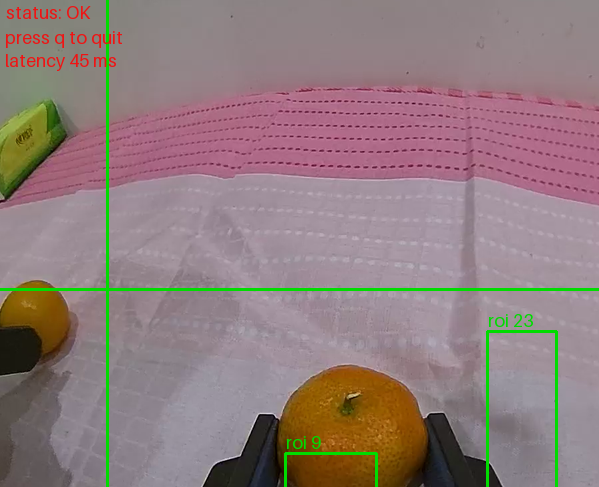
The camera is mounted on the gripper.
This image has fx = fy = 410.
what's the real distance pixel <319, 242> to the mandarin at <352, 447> 0.115 m
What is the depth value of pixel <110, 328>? 0.176 m
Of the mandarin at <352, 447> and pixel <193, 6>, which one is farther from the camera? pixel <193, 6>
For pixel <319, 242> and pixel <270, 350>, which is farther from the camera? pixel <319, 242>
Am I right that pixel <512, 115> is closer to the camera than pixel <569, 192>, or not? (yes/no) no
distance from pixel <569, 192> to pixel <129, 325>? 0.237 m
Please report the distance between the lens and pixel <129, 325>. 0.175 m
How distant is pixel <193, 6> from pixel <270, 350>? 0.332 m
